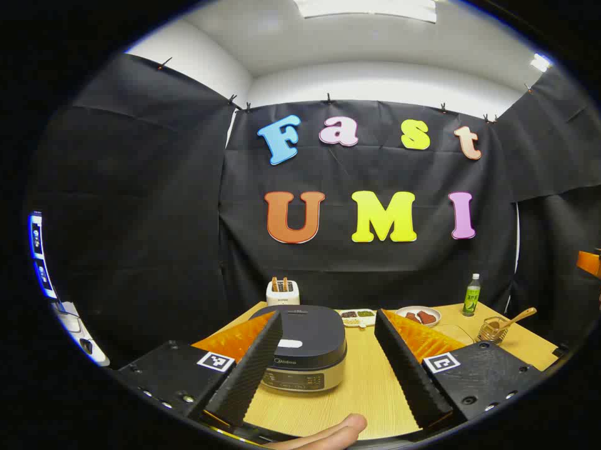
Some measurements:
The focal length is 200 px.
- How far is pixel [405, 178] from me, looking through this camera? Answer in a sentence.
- In this image, the depth of pixel [405, 178] is roughly 37.9 in.
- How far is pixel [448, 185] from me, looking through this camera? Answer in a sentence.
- In this image, the depth of pixel [448, 185] is roughly 34.8 in.
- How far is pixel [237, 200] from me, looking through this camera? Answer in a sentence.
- In this image, the depth of pixel [237, 200] is roughly 43.1 in.
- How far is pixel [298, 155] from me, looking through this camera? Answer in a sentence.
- In this image, the depth of pixel [298, 155] is roughly 42.5 in.
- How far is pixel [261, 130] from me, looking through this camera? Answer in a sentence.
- In this image, the depth of pixel [261, 130] is roughly 44.4 in.
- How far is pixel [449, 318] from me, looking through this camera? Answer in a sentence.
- In this image, the depth of pixel [449, 318] is roughly 22.4 in.
